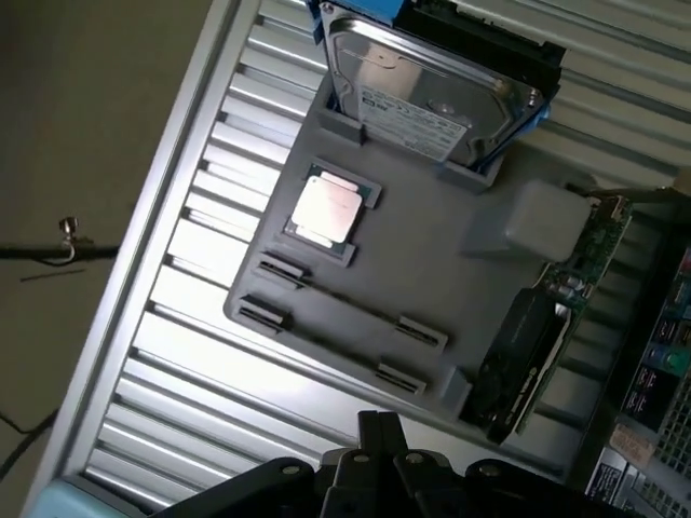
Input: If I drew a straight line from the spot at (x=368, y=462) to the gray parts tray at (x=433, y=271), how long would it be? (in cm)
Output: Roughly 21.9 centimetres in a straight line.
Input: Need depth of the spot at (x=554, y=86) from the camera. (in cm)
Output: Estimated at 16.5 centimetres.
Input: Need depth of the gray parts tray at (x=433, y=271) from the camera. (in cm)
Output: I'd estimate 31.2 centimetres.
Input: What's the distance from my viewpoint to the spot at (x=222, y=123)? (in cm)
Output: Roughly 33.1 centimetres from the viewpoint.
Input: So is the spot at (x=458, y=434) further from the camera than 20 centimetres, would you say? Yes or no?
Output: yes
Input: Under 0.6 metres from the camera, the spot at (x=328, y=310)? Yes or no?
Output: yes
